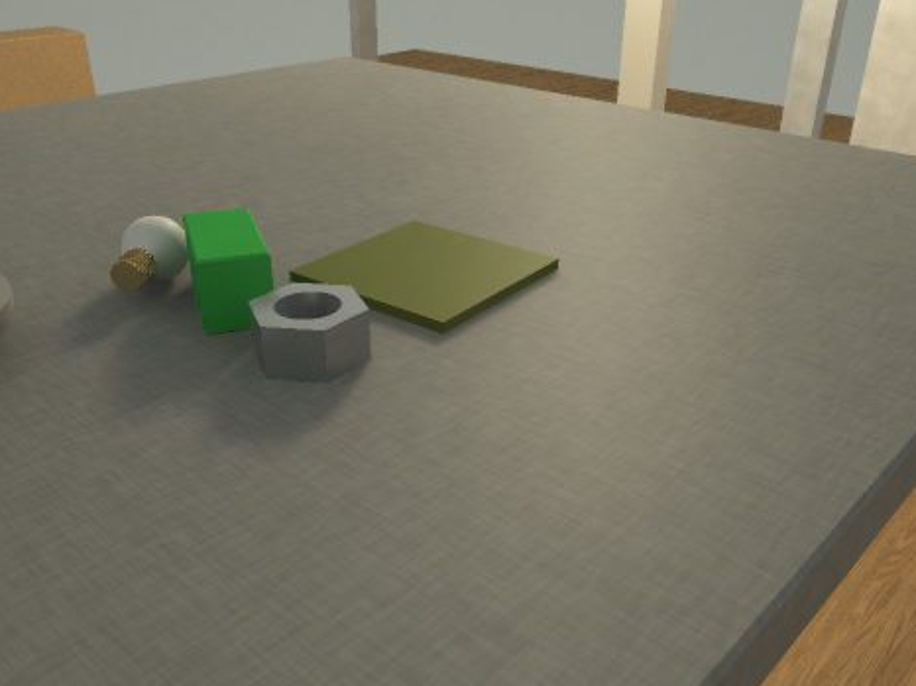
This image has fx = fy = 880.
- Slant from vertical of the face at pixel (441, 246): 90 degrees
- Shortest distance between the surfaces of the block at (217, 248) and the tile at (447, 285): 1.3 centimetres
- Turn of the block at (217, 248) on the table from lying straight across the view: 70 degrees
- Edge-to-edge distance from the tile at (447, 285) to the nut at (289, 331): 2.1 centimetres
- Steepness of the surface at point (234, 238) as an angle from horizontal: 0 degrees
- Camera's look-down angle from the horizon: 27 degrees
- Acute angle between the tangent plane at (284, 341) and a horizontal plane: 90 degrees
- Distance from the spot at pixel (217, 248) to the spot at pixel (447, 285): 9.4 centimetres
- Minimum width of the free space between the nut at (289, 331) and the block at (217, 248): 0.9 centimetres
